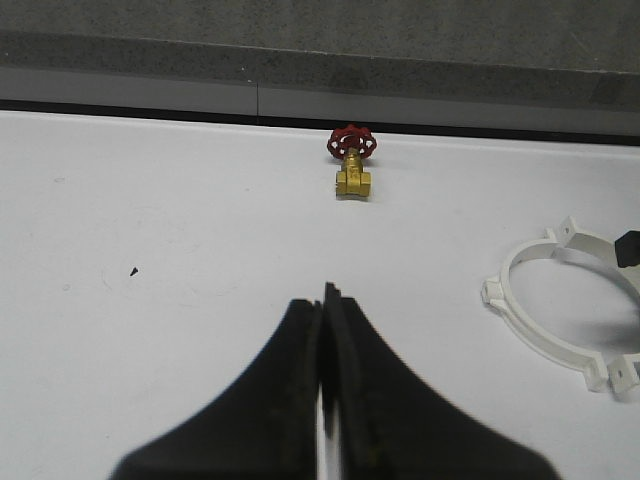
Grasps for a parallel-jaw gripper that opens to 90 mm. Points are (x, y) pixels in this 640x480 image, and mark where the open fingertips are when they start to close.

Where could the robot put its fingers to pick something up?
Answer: [[332, 165], [372, 171]]

